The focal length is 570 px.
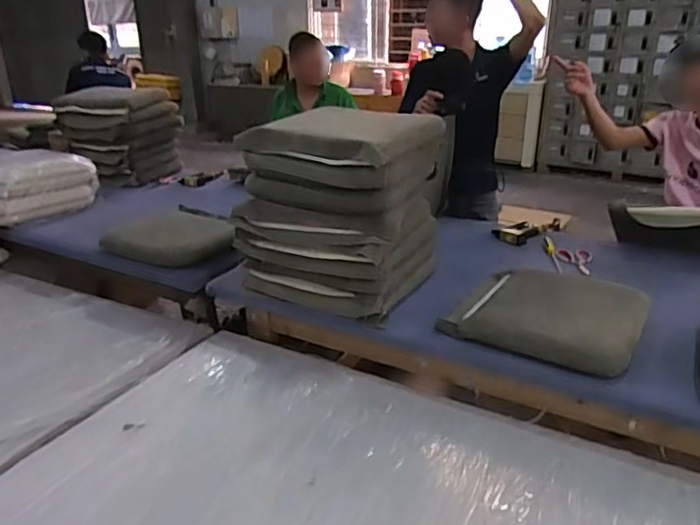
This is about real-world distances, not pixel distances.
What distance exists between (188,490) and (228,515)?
0.373 feet

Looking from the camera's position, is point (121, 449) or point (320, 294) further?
point (320, 294)

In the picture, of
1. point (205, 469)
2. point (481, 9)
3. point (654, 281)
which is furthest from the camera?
point (481, 9)

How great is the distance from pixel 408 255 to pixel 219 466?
0.735 metres

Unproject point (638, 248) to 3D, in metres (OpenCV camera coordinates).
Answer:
(0.998, -0.048, 1.953)

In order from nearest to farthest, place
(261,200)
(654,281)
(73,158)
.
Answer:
(261,200) < (654,281) < (73,158)

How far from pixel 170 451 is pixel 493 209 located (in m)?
1.570

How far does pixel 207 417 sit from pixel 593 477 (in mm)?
870

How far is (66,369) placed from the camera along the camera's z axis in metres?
1.567

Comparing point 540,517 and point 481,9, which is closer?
point 540,517

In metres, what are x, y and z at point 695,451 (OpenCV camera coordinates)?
(0.743, 0.407, 1.212)

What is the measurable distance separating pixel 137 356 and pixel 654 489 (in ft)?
4.296

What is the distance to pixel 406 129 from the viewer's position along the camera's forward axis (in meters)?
1.398

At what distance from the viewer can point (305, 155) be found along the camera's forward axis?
144.3 centimetres

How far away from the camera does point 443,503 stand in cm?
113.1

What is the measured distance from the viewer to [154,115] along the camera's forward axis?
2677 mm

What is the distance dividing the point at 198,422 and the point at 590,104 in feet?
5.673

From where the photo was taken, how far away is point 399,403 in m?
1.452

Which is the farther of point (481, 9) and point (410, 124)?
point (481, 9)

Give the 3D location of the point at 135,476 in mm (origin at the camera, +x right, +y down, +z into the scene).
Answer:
(-451, 451, 1204)

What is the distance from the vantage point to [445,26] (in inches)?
78.84

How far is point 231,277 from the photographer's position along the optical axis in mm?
1739

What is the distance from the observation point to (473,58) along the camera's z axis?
6.804ft
